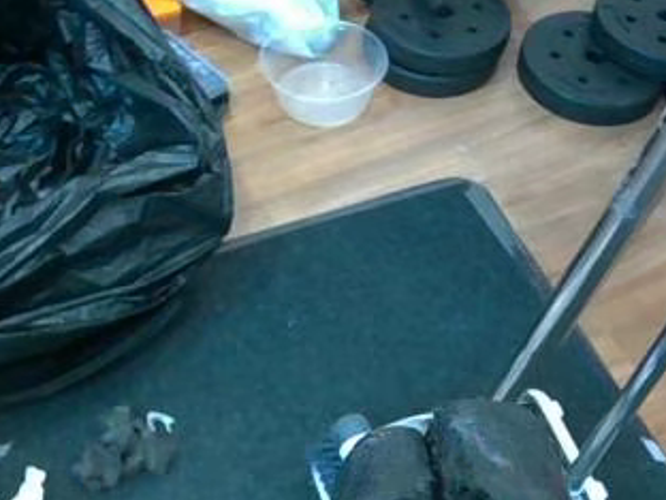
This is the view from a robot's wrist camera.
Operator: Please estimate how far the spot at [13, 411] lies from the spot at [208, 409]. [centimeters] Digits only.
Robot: 19
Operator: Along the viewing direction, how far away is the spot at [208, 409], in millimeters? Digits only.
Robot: 867
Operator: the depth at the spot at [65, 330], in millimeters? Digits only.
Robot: 791
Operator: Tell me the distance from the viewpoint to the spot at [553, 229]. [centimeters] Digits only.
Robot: 104
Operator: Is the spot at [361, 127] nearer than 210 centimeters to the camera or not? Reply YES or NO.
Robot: YES.
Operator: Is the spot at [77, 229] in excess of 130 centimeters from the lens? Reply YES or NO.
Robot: NO.
